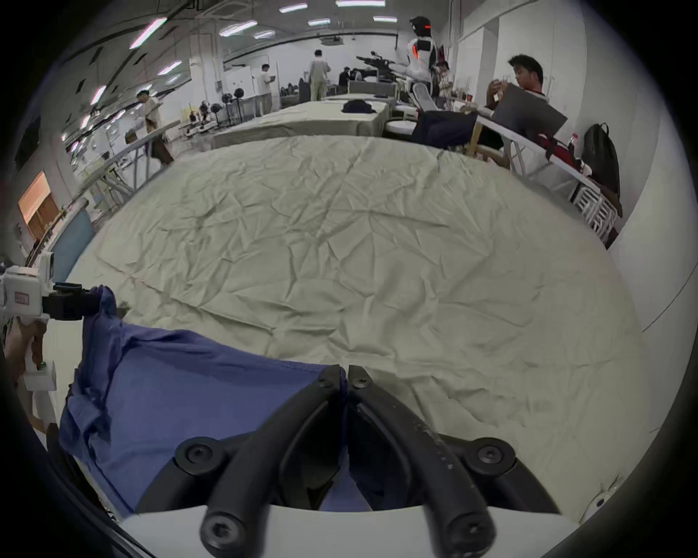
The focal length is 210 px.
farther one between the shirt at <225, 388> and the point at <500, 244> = the point at <500, 244>
